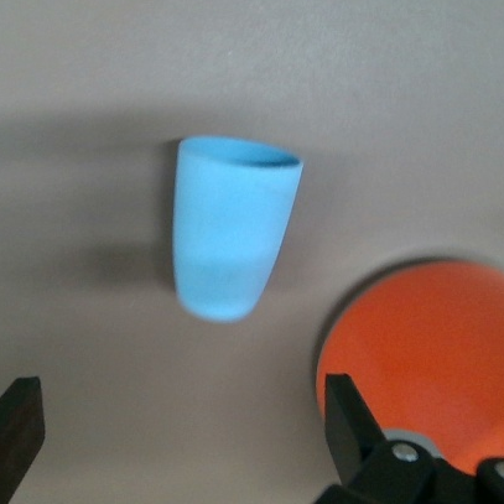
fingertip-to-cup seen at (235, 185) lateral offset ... right by 23 mm
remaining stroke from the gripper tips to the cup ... 121 mm
